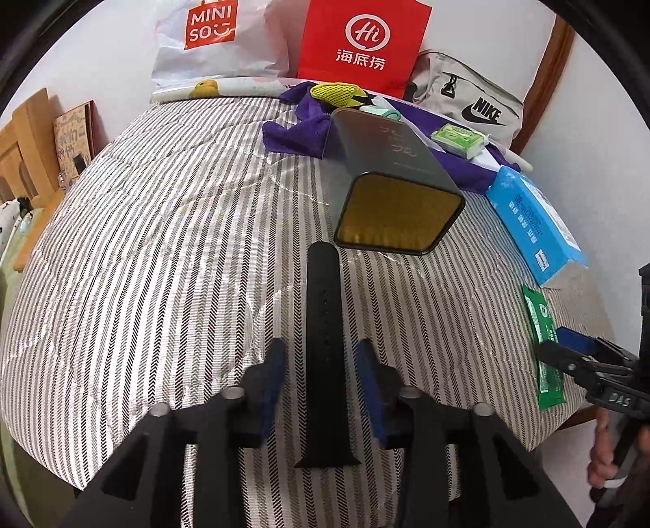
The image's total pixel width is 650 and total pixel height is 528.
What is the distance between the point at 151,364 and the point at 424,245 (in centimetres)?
19.3

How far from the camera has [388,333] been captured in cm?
14.2

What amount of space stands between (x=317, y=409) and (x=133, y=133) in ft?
1.279

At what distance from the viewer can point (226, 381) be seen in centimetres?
11.0

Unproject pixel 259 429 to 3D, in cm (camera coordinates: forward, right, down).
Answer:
(6.5, -1.9, 4.5)

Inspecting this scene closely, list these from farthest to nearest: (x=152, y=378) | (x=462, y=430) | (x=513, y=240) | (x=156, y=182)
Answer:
1. (x=513, y=240)
2. (x=156, y=182)
3. (x=152, y=378)
4. (x=462, y=430)

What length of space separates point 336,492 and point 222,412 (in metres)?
0.076

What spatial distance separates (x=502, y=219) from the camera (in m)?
0.252

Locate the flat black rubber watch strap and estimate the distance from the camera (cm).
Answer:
(325,325), 13.6 cm

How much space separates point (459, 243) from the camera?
0.204m

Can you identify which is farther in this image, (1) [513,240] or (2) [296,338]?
(1) [513,240]

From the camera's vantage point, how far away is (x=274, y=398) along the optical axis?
0.081 m

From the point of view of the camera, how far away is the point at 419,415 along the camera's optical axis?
0.216 feet

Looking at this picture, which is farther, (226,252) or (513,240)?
(513,240)

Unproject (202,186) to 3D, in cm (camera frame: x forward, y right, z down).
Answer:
(18.3, -10.0, -8.1)

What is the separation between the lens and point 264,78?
300 mm

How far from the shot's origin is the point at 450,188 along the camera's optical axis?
0.434 ft

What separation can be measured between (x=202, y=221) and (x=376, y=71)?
0.456m
